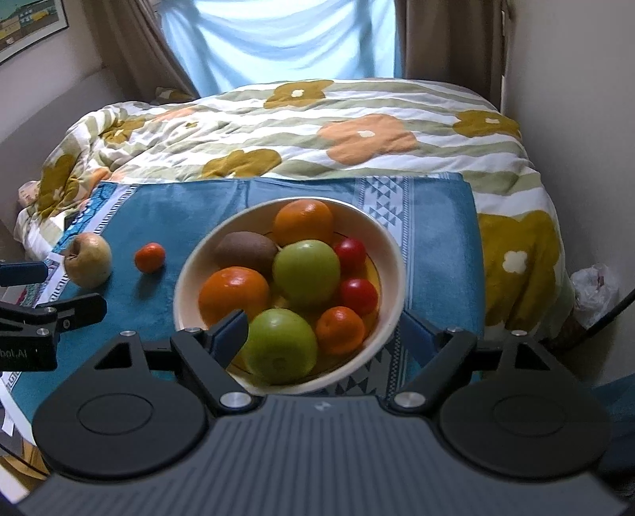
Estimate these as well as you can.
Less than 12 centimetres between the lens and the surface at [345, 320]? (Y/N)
N

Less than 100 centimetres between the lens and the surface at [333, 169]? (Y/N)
Y

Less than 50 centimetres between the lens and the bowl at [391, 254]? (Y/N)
Y

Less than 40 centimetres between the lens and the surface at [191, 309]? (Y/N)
Y

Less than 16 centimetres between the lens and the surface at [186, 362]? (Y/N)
Y

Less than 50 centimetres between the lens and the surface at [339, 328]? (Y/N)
Y

